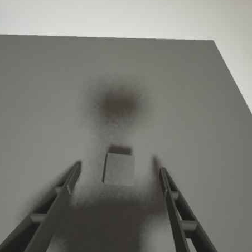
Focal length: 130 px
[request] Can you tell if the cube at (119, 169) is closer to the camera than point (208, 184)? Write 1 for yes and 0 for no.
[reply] 1
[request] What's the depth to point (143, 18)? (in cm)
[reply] 128.1 centimetres or so.
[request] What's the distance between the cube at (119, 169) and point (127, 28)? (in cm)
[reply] 140.5 centimetres or so.
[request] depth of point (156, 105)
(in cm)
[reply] It's 17.9 centimetres away.
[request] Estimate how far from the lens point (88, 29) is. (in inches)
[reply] I'd estimate 42.6 inches.
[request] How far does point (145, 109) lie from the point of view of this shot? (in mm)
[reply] Close to 174 millimetres.
